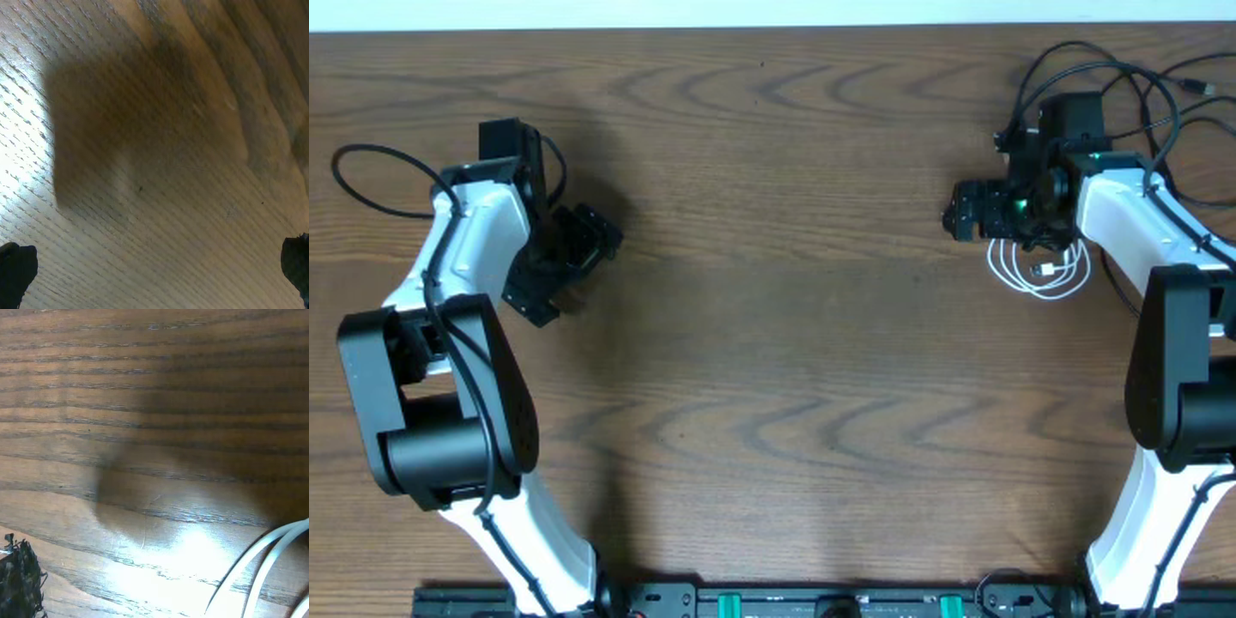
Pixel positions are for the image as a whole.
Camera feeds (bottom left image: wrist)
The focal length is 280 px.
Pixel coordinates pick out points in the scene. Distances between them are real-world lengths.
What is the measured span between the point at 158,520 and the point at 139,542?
0.043ft

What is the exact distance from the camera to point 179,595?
0.378 feet

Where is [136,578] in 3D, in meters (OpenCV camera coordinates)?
(-0.007, 0.049, 0.121)

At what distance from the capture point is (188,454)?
0.347ft

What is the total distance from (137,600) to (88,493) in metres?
0.05

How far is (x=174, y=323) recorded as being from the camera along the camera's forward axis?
0.10 metres

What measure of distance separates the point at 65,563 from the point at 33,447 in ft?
0.18

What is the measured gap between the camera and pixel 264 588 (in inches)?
4.05

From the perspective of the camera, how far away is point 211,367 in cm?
9.9

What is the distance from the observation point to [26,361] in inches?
4.86

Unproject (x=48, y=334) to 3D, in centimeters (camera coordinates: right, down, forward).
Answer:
(-4.4, -5.4, 11.8)

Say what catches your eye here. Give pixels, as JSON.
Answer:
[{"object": "white cable", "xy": [289, 535]}]

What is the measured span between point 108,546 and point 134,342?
0.279 ft

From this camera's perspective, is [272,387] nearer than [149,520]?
Yes

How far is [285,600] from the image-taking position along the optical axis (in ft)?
0.33

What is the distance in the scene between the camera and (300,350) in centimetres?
8.9

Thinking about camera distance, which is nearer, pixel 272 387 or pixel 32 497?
pixel 272 387
